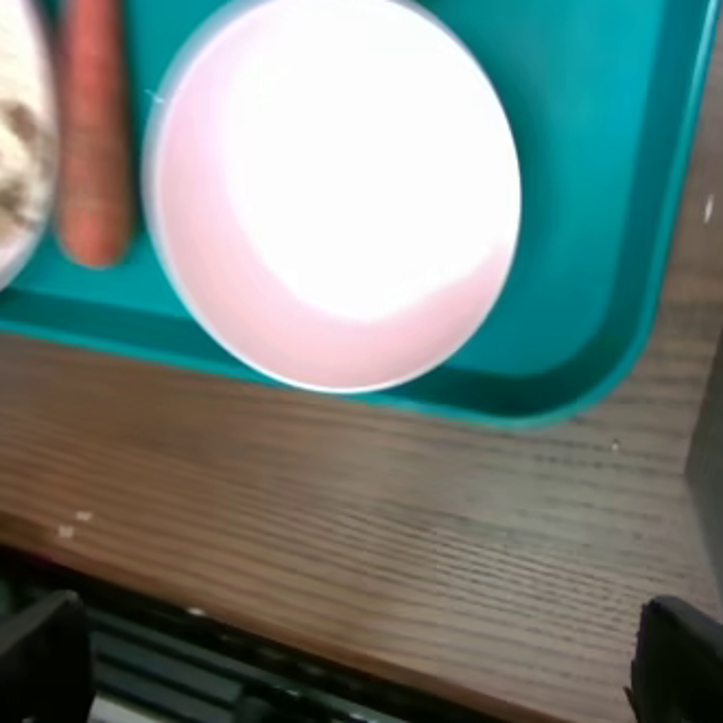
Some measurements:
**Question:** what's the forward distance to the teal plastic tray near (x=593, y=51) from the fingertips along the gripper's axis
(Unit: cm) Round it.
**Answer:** 17 cm

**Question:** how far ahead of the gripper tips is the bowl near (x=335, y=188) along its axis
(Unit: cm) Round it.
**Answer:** 18 cm

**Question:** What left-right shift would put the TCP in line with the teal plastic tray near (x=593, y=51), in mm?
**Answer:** 71 mm right

